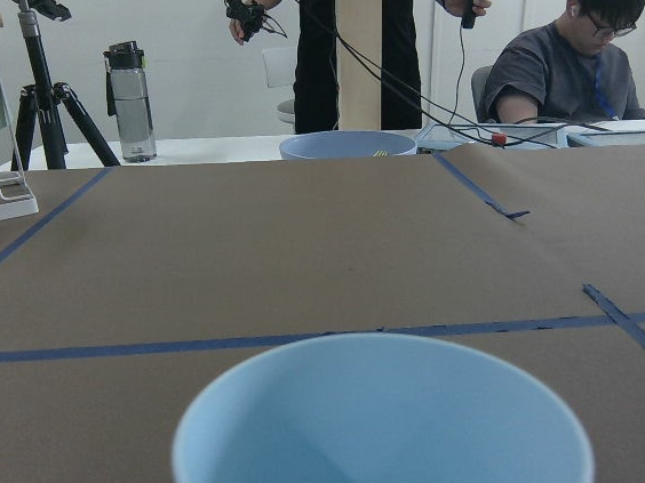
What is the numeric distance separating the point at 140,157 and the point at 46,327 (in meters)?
0.838

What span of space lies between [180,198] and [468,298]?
12.51 inches

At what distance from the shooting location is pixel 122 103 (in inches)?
40.84

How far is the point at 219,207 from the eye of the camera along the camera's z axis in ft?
1.640

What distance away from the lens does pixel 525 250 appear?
1.273 feet

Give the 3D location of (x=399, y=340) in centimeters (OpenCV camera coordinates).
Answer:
(2.6, 3.3, 17.6)

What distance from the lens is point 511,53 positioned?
1.556m

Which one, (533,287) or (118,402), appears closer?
(118,402)

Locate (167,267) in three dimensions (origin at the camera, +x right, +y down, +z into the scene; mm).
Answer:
(-110, 19, 380)

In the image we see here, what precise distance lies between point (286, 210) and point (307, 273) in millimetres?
132

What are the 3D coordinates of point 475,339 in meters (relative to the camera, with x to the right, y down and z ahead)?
(0.081, 0.053, 0.284)

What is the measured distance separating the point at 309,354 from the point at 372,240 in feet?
0.809

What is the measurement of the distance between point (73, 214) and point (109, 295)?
18.7 centimetres

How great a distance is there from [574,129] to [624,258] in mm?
877

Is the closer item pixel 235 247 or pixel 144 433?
pixel 144 433

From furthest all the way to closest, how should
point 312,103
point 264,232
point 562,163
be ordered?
point 312,103 → point 562,163 → point 264,232

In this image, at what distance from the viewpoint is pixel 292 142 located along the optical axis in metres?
0.786

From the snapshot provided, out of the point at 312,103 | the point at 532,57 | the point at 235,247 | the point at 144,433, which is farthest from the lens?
the point at 532,57

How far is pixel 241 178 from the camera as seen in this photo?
58.8 centimetres

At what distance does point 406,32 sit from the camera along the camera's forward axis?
1.383 m

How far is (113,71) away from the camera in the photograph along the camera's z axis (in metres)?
1.015

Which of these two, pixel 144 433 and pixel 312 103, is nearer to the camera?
pixel 144 433

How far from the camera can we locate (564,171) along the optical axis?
1.881 feet
